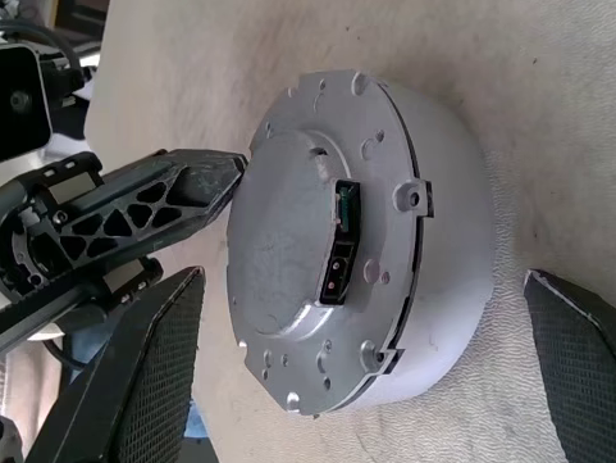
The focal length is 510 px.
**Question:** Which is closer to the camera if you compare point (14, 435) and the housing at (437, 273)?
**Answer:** the housing at (437, 273)

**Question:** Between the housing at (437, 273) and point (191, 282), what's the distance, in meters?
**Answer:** 0.049 m

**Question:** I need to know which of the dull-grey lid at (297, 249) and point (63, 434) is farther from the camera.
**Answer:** the dull-grey lid at (297, 249)

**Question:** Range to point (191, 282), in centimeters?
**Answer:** 9.6 cm

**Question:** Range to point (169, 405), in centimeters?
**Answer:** 7.9 cm

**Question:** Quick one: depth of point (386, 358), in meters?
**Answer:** 0.101 m

